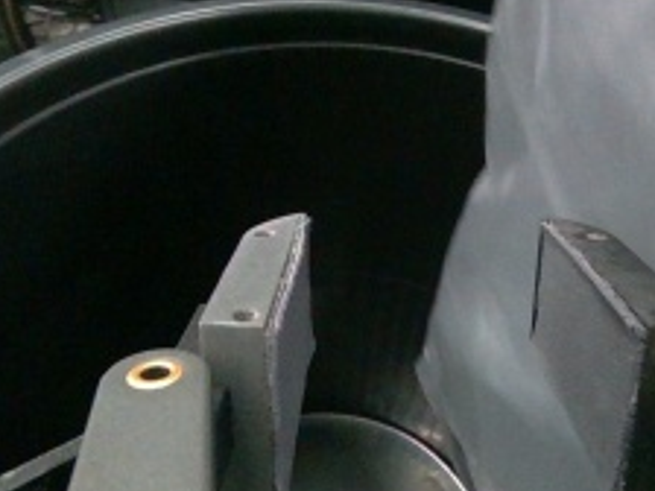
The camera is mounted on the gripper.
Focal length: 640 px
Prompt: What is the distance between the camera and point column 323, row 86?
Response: approximately 8.7 inches

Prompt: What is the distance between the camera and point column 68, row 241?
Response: approximately 8.2 inches

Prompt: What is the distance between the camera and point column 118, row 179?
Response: approximately 8.4 inches

